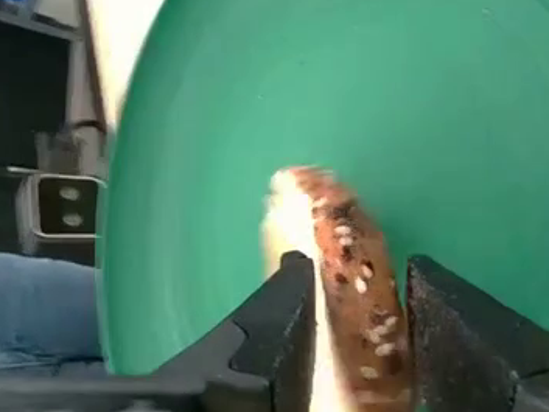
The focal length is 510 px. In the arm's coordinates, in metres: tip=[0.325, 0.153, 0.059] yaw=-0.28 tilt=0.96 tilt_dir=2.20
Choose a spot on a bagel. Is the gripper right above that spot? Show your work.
Bagel: pixel (347, 299)
Spot straight below the gripper: (493, 277)
Offset right in the image ≈ 0.007 m, ignoring height (the point only appears left of the landing spot because of the viewpoint)
Offset up in the image ≈ -0.004 m
Image right, in the arm's axes = (cos(yaw), sin(yaw)) = (cos(-0.28), sin(-0.28)) = (0.961, -0.276)
Image up, in the arm's axes = (-sin(yaw), cos(yaw)) = (0.276, 0.961)
Move = offset right * image right + offset up * image up = 0.007 * (0.961, -0.276) + (-0.004) * (0.276, 0.961) = (0.006, -0.006) m
New position = tip + move = (0.325, 0.153) + (0.006, -0.006) = (0.331, 0.147) m
Length of the move = sqrt(0.006^2 + (-0.006)^2) = 0.008 m
Lined up (within 0.02 m)? 0.008 < 0.02, so yes
